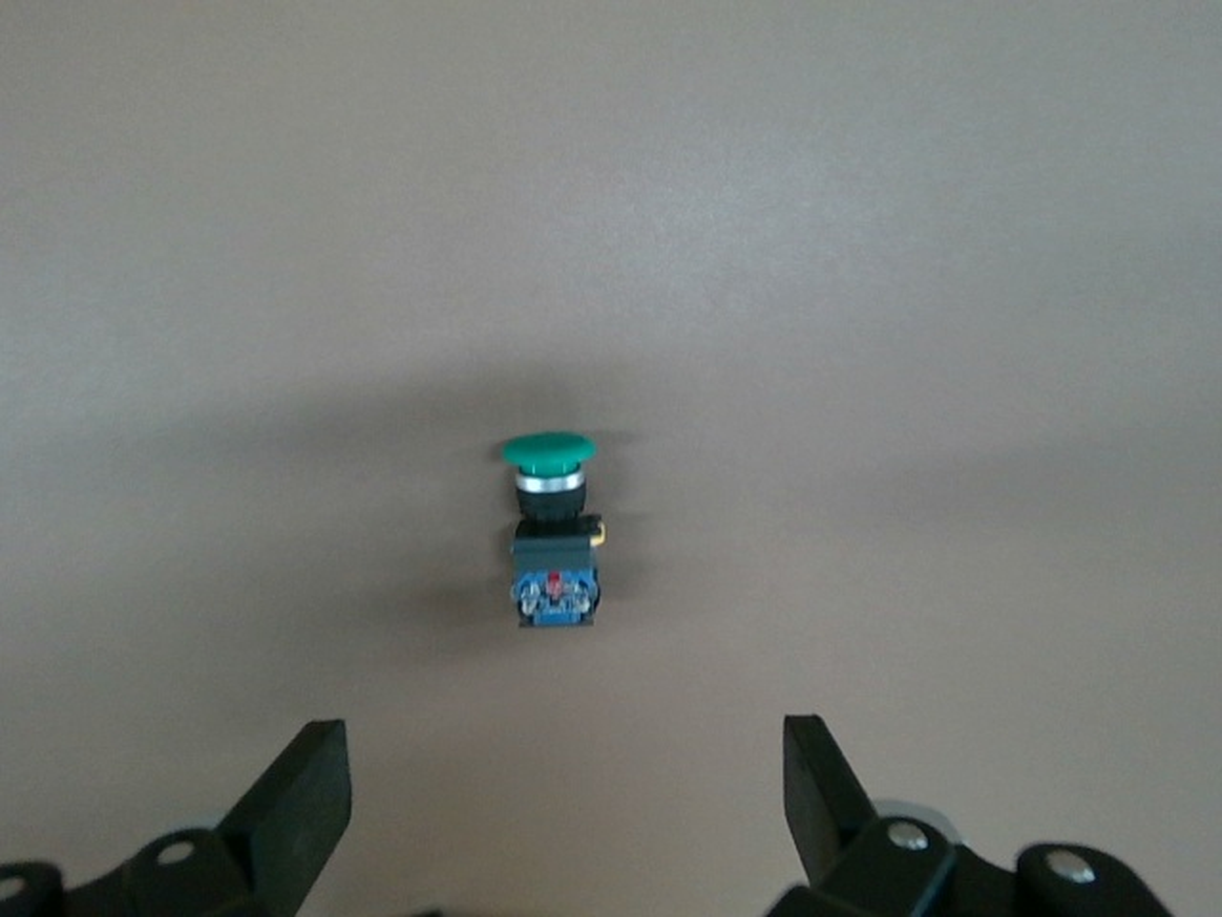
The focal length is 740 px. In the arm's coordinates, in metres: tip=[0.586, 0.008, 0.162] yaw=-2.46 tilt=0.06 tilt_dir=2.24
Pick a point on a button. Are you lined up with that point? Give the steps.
Button: pixel (554, 537)
Where the gripper would land: (586, 543)
Offset right in the image ≈ -0.014 m
Offset up in the image ≈ 0.002 m
Image right, in the arm's axes = (cos(yaw), sin(yaw)) = (cos(-2.46), sin(-2.46)) = (-0.777, -0.630)
Image up, in the arm's axes = (-sin(yaw), cos(yaw)) = (0.630, -0.777)
Move = offset right × image right + offset up × image up = -0.014 × (-0.777, -0.630) + 0.002 × (0.630, -0.777) = (0.012, 0.007) m
Goal = tip + move = (0.586, 0.008) + (0.012, 0.007) = (0.598, 0.015) m
Distance to move = √(0.012² + 0.007²) = 0.014 m
Lined up (within 0.02 m)? 0.014 < 0.02, so yes
